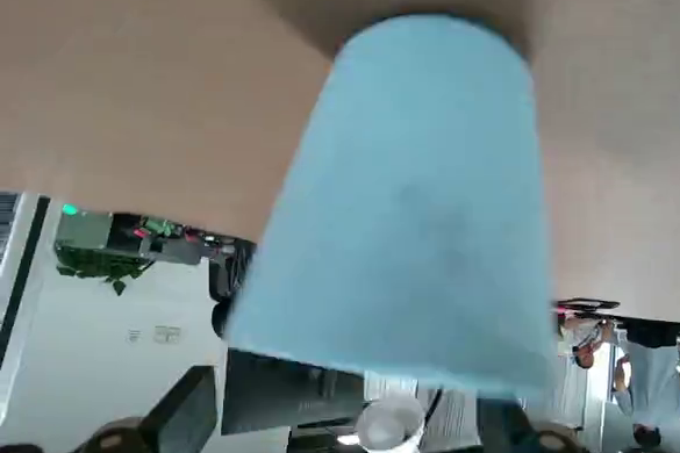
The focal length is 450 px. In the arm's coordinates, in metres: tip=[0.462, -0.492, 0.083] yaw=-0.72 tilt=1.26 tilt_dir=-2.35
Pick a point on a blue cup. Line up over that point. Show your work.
Blue cup: pixel (407, 223)
Spot straight below the gripper: (390, 124)
Gap right in the image ≈ 0.010 m
Gap up in the image ≈ 0.081 m (as if seen from straight overhead; perspective puts the point's pixel below the landing spot)
Image right, in the arm's axes = (cos(yaw), sin(yaw)) = (cos(-0.72), sin(-0.72)) = (0.752, -0.659)
Image up, in the arm's axes = (-sin(yaw), cos(yaw)) = (0.659, 0.752)
Move = gap right * image right + gap up * image up = 0.010 * (0.752, -0.659) + 0.081 * (0.659, 0.752) = (0.061, 0.054) m
New position = tip + move = (0.462, -0.492) + (0.061, 0.054) = (0.523, -0.438) m
Length of the move = sqrt(0.061^2 + 0.054^2) = 0.081 m
Lined up before moving (within 0.02 m)? 0.081 >= 0.02, so no
